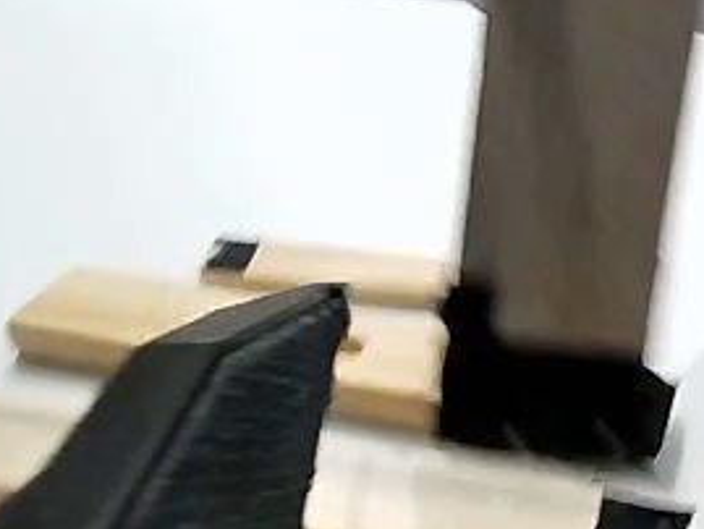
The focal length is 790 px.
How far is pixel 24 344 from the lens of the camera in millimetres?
331

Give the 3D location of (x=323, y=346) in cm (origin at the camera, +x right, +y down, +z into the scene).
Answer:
(-0.3, 1.0, 10.0)

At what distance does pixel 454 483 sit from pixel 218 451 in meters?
0.195

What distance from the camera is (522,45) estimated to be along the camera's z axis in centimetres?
10.3

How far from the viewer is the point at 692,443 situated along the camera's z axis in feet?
0.934

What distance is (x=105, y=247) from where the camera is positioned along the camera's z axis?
0.391 meters

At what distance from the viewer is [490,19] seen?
4.11 inches

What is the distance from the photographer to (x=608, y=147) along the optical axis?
4.00 inches

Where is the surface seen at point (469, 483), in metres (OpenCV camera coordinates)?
(0.038, 0.070, 0.254)

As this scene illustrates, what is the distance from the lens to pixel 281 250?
1.186 feet

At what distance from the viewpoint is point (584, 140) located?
0.102 m

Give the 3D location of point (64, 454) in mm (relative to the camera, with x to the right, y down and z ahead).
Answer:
(-21, 15, 68)

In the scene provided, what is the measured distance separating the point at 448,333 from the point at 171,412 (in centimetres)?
5.4

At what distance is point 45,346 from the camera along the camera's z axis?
0.329 metres

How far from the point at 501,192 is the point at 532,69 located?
17 millimetres
